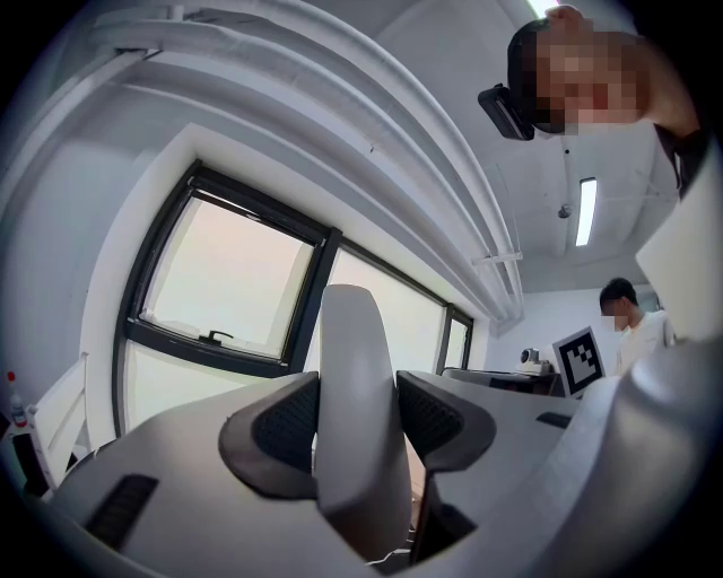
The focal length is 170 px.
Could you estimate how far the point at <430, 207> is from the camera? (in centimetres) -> ~91.7 centimetres.
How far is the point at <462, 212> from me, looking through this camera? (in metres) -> ~0.897 metres.
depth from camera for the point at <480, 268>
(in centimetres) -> ~144.8 centimetres.
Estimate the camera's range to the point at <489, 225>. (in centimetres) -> ~89.7 centimetres.
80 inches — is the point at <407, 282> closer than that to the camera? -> Yes.
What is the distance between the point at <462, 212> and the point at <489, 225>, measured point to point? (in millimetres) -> ~212 millimetres.
